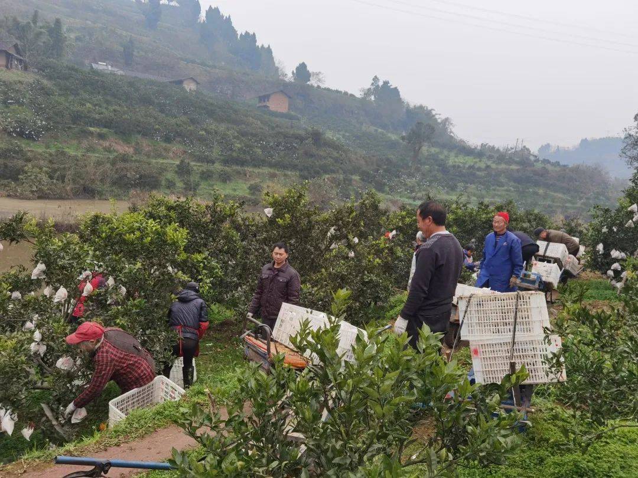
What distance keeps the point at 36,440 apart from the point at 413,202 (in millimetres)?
36366

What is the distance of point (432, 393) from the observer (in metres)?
1.87

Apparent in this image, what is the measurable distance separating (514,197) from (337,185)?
63.5 feet

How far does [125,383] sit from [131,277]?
121 centimetres

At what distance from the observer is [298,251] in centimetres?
754

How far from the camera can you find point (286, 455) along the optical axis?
1.79 metres

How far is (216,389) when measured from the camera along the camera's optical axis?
197cm

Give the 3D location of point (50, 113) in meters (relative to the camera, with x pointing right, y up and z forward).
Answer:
(-20.71, 9.73, 34.97)

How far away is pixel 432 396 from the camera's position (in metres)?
1.87

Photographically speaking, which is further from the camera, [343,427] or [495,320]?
[495,320]

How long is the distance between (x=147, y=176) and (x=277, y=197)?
85.0 feet

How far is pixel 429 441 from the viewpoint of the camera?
1.95 m

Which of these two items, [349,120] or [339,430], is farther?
[349,120]

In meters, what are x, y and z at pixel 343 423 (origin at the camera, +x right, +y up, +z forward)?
(0.10, -0.74, 1.81)

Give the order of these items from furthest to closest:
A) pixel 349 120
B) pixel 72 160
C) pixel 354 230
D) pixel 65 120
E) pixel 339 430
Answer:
pixel 349 120, pixel 65 120, pixel 72 160, pixel 354 230, pixel 339 430

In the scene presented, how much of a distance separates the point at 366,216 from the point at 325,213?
5.22m

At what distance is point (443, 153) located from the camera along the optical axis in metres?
62.6

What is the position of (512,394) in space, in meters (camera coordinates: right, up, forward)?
(1.54, -1.24, 3.61)

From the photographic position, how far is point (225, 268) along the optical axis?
7504 mm

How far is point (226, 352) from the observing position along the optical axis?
7.17 meters

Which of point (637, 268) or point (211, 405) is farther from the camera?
point (637, 268)

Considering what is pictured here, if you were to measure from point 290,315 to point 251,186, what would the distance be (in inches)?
1173

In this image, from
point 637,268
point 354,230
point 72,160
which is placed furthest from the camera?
point 72,160
